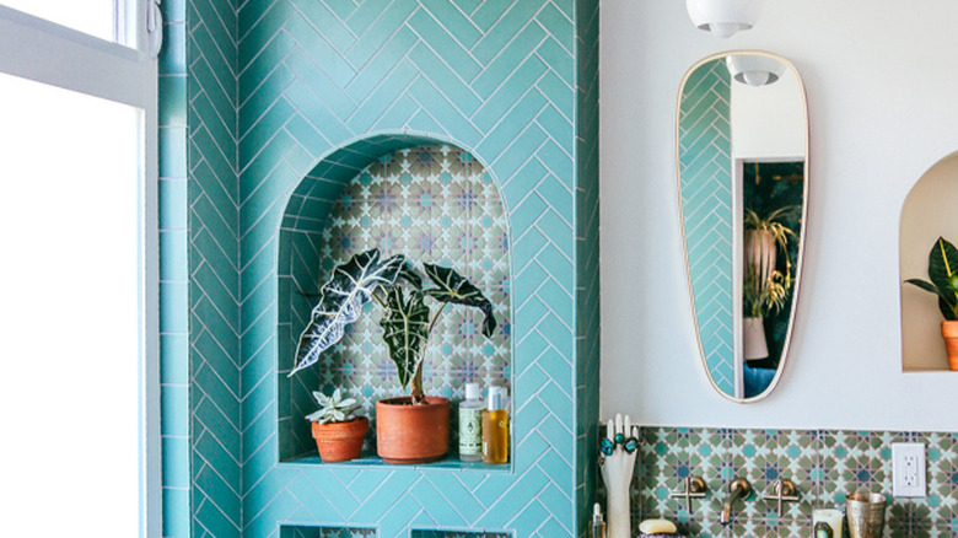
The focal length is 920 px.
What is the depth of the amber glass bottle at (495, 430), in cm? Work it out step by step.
Edges: (495, 386), (495, 464)
True span ≈ 19.1 cm
Span in pixels = 464 − 386 = 78 px
Distance = focal length × true span ÷ span in pixels = 920 × 19.1 ÷ 78 = 225.3 cm
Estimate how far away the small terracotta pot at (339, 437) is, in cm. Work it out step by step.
Edges: (310, 430), (368, 430)
True span ≈ 14.2 cm
Span in pixels = 368 − 310 = 58 px
Distance = focal length × true span ÷ span in pixels = 920 × 14.2 ÷ 58 = 225.2 cm
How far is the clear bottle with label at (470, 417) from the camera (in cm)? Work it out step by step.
Edges: (471, 382), (469, 461)
True span ≈ 19.7 cm
Span in pixels = √((471 − 469)² + (461 − 382)²) = 79 px
Distance = focal length × true span ÷ span in pixels = 920 × 19.7 ÷ 79 = 229.4 cm
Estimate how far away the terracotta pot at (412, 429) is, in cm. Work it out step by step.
Edges: (375, 430), (450, 429)
True span ≈ 18.1 cm
Span in pixels = √((450 − 375)² + (430 − 429)²) = 75 px
Distance = focal length × true span ÷ span in pixels = 920 × 18.1 ÷ 75 = 222.0 cm
